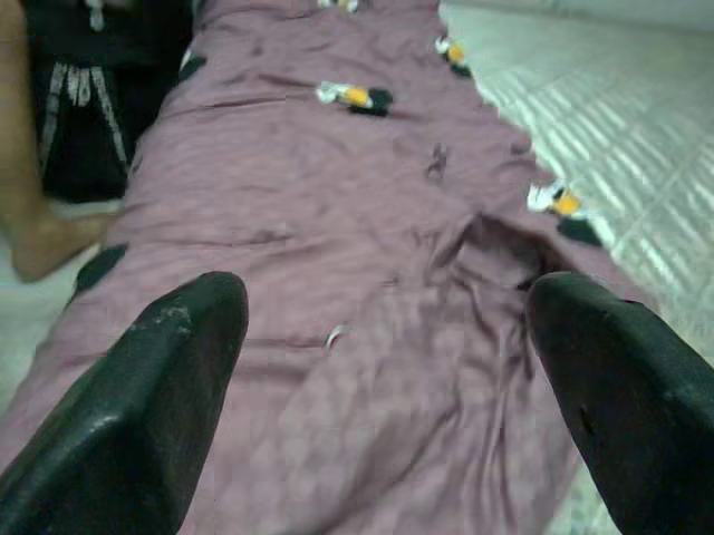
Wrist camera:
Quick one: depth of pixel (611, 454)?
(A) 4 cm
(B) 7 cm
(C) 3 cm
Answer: B
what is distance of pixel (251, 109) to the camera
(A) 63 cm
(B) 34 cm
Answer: A
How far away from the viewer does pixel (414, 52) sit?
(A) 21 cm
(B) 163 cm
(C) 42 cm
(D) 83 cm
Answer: D
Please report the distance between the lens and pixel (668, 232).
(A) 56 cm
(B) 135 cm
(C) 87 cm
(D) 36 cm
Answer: A
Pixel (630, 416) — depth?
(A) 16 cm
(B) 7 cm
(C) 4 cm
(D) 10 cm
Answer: B
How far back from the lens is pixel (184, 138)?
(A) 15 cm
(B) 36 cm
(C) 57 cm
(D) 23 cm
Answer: C
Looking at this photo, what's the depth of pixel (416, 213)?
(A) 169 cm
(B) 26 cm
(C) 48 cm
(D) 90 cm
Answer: C
